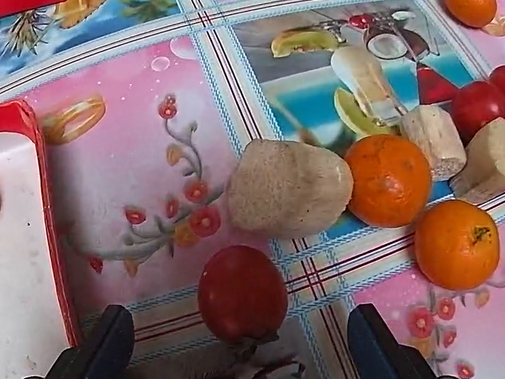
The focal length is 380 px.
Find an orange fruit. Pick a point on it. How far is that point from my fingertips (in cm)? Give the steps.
Where the fingertips would meet: pixel (238, 309), depth ≈ 13.1 cm
Orange fruit: pixel (390, 171), depth ≈ 12.6 cm
Ahead = object depth − fingertip depth = 12.6 − 13.1 = -0.5 cm
Right of the fingertips ≈ 5.3 cm
Down from the fingertips ≈ -4.8 cm
Straight-line distance = √(ahead² + right² + down²) = √((-0.5)² + 5.3² + (-4.8)²) = 7.2 cm
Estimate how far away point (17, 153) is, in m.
0.160
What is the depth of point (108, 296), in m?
0.140
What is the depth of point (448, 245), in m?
0.119
